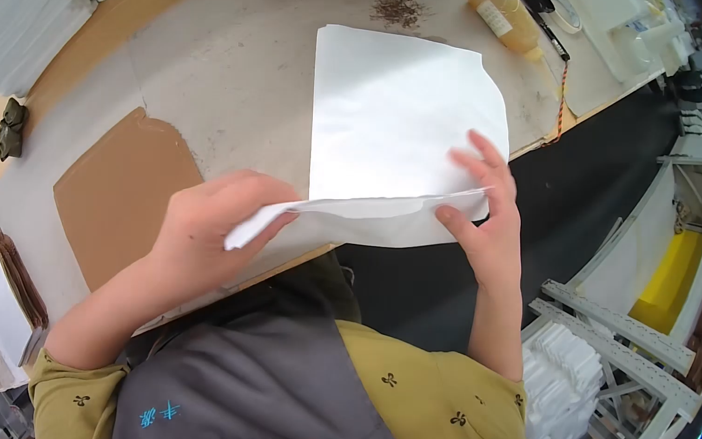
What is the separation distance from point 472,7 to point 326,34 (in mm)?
215

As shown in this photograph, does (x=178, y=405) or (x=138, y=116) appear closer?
(x=178, y=405)

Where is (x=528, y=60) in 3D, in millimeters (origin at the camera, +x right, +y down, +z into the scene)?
(238, -203, 277)

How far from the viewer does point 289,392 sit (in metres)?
0.196

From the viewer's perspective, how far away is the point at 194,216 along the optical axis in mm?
151

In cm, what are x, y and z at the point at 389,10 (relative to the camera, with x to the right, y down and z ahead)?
(5.6, -25.1, 27.9)

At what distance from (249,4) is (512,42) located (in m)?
0.329

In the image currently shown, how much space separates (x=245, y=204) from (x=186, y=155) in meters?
0.162

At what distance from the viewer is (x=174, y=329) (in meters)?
0.314

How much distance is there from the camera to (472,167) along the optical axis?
256 mm

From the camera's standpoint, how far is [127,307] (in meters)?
0.170

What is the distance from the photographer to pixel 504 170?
0.835ft

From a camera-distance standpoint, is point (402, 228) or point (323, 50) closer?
point (402, 228)

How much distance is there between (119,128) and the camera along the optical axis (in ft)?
0.814

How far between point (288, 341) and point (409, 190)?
7.55 inches

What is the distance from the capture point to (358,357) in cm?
24.1

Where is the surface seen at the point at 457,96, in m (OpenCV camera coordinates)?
(0.123, -0.137, 0.287)

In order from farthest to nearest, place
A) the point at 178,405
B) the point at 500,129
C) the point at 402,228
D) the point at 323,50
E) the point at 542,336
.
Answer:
the point at 542,336 > the point at 500,129 > the point at 323,50 > the point at 402,228 > the point at 178,405

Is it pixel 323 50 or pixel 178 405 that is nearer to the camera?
pixel 178 405

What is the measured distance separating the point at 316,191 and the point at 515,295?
0.234 meters

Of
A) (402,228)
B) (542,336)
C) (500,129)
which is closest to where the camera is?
(402,228)

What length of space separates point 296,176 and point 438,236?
147mm

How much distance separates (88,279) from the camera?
25.9 cm
